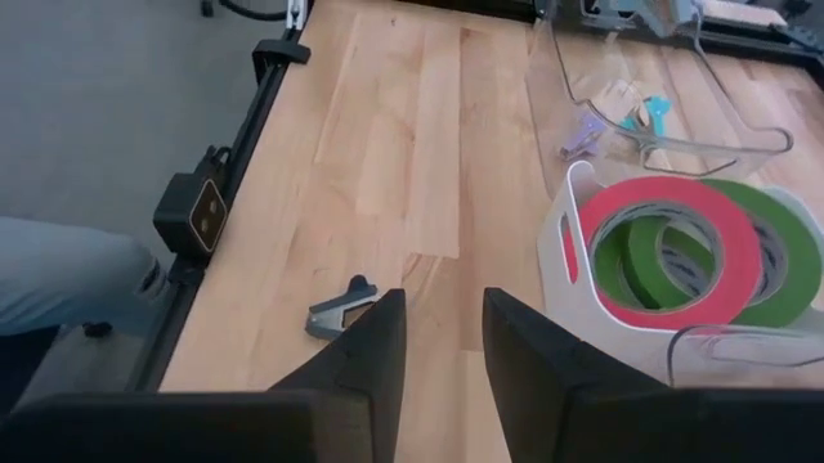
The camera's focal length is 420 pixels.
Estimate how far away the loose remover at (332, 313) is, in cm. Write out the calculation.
Physical size ≈ 5.4 cm
Endpoints: (311, 334), (367, 280)
Apparent size = √((367 - 311)² + (334 - 280)²) = 78 px
Distance = focal length · physical size / apparent size = 420 · 5.4 / 78 = 29.1 cm
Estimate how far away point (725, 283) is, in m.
0.260
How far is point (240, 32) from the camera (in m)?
1.936
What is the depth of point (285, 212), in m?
0.358
